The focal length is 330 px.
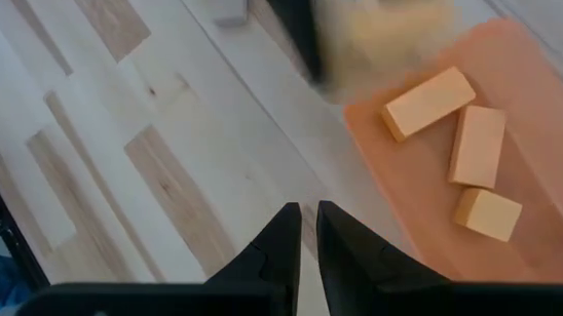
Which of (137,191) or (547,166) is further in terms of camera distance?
(137,191)

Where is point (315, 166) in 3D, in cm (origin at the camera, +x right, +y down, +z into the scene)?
(3.0, 0.8, 29.2)

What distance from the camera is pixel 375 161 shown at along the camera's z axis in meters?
0.28

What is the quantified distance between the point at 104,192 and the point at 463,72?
34.8 centimetres

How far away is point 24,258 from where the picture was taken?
33.2 cm

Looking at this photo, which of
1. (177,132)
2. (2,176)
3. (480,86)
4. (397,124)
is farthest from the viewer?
(2,176)

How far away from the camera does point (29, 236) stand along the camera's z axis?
13.14 inches

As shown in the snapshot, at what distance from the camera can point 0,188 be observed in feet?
1.13

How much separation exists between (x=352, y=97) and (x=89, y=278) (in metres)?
0.30

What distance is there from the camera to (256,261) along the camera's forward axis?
65 millimetres

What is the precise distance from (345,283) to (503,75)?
0.905 ft

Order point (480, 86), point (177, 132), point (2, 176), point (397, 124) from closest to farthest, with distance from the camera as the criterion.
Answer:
1. point (397, 124)
2. point (480, 86)
3. point (177, 132)
4. point (2, 176)

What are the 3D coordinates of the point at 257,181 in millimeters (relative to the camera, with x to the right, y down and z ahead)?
(-22, 21, 300)

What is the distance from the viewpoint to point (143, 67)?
329 millimetres

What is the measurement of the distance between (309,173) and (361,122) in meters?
0.06

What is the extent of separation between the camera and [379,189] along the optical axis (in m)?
0.28

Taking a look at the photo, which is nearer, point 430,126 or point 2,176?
point 430,126

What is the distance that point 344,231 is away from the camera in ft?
0.27

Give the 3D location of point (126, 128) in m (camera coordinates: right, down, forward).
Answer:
(-0.153, -0.029, 0.326)

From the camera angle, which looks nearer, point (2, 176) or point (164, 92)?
point (164, 92)

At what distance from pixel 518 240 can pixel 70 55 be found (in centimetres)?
45.1

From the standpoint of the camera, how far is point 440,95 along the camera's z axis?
254 millimetres
